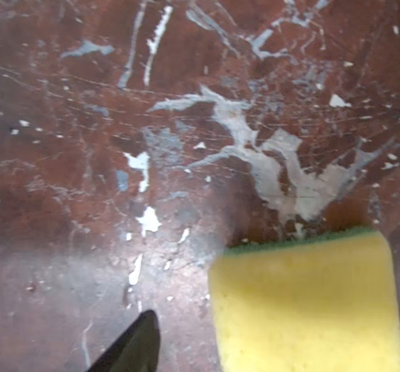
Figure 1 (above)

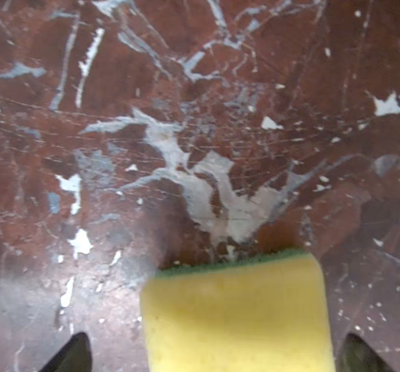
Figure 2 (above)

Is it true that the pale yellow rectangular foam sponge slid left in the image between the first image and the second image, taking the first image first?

yes

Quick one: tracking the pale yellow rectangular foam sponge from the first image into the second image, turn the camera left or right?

left

